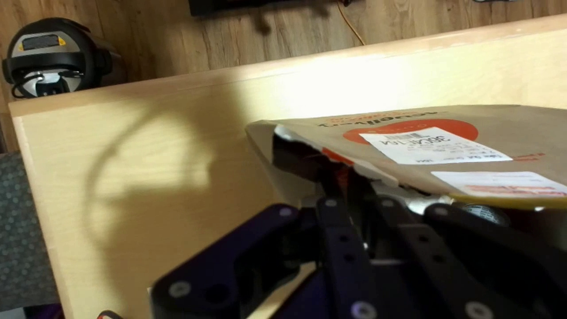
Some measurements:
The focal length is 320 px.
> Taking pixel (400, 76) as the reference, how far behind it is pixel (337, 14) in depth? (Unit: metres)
0.732 m
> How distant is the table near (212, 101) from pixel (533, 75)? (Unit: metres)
0.513 m
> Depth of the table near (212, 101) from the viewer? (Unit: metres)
0.504 m
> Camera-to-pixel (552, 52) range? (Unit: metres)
0.517 m
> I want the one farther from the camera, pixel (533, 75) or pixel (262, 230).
pixel (533, 75)
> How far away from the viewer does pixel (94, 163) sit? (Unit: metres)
0.508 m
